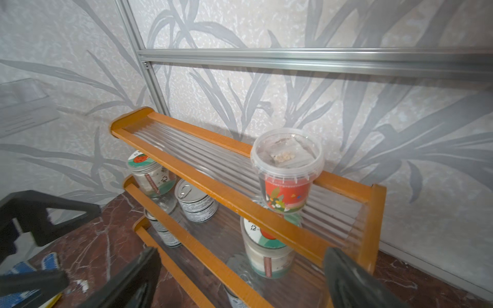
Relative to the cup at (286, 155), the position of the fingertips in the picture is lower.
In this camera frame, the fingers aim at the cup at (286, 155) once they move up.
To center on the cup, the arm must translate right.
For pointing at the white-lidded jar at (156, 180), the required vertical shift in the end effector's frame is down.
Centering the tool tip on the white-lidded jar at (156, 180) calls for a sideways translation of 0.19 m left.
